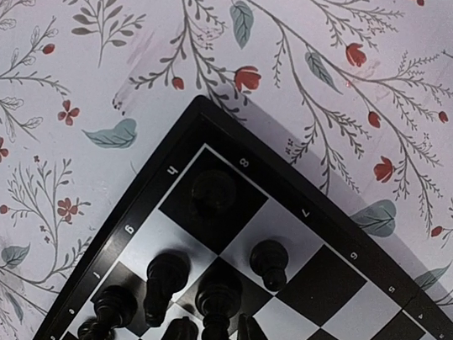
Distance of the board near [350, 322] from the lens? about 0.117 metres
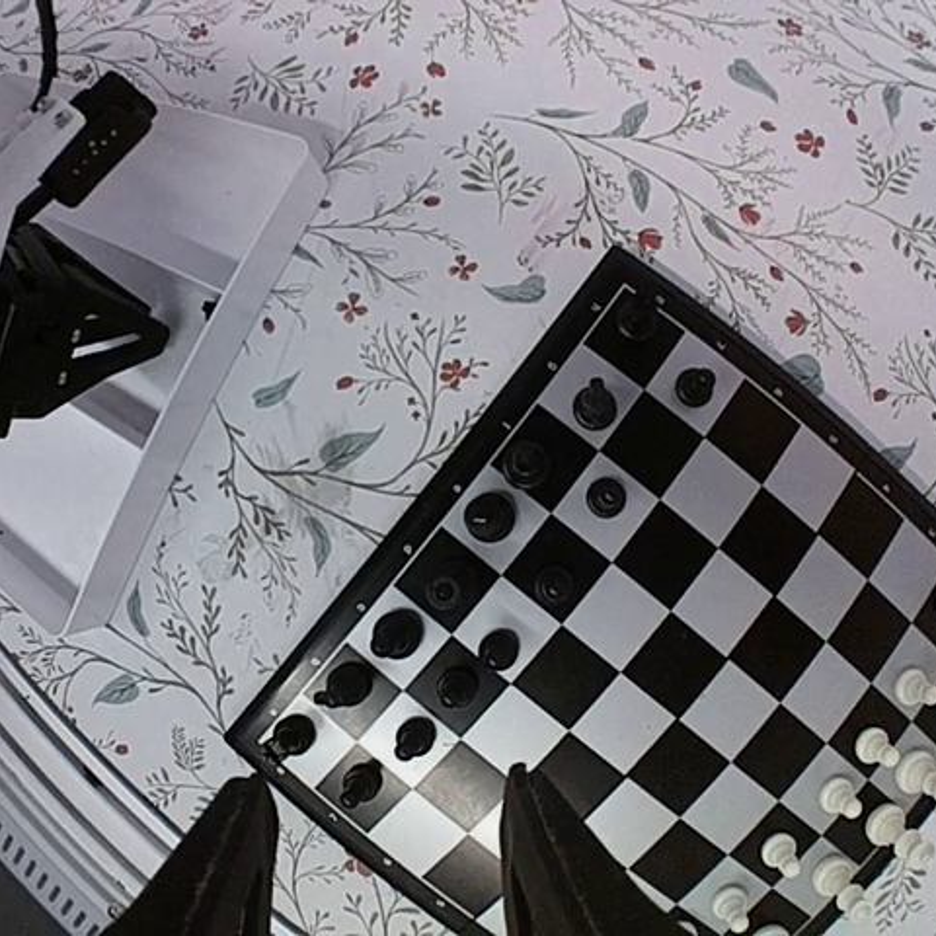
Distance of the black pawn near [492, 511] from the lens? about 0.259 metres
